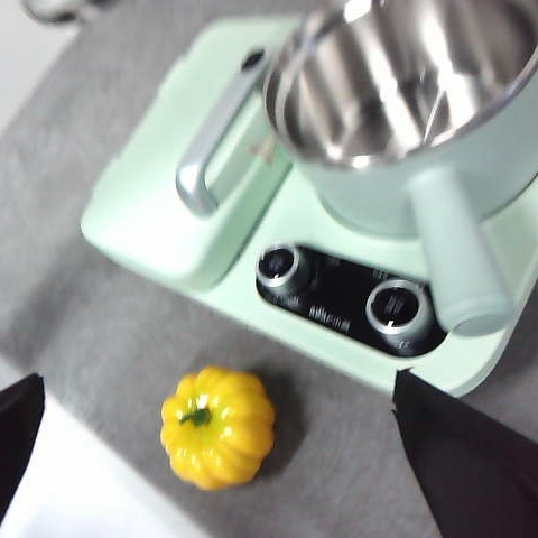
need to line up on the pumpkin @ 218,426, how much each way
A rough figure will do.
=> Approximately 0 inches to the left and 6 inches down.
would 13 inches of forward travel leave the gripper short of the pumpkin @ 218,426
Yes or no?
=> No.
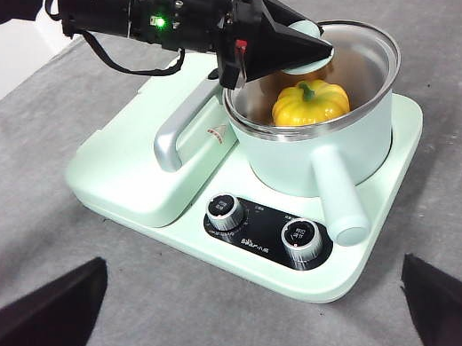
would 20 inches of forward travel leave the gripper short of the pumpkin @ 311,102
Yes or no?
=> No.
